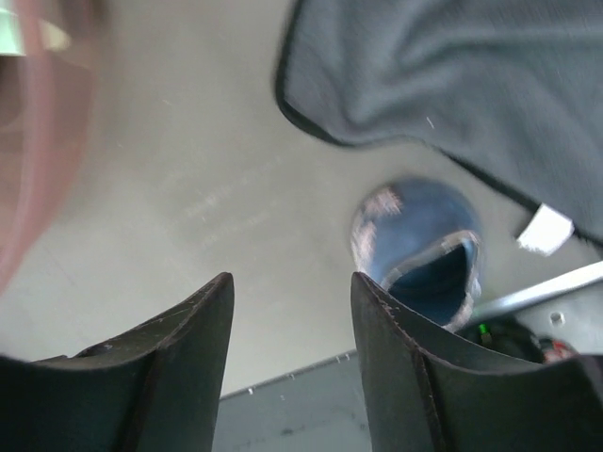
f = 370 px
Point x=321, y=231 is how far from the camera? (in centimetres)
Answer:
Point x=321, y=231 sits about 29.4 centimetres away.
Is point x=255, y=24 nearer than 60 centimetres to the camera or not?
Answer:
Yes
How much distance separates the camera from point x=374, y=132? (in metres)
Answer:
Around 0.248 metres.
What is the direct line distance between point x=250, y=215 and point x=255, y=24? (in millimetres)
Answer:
They're about 139 millimetres apart.
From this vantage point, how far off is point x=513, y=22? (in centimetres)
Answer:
The depth is 20.6 centimetres.
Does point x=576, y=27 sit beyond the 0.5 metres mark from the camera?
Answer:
No
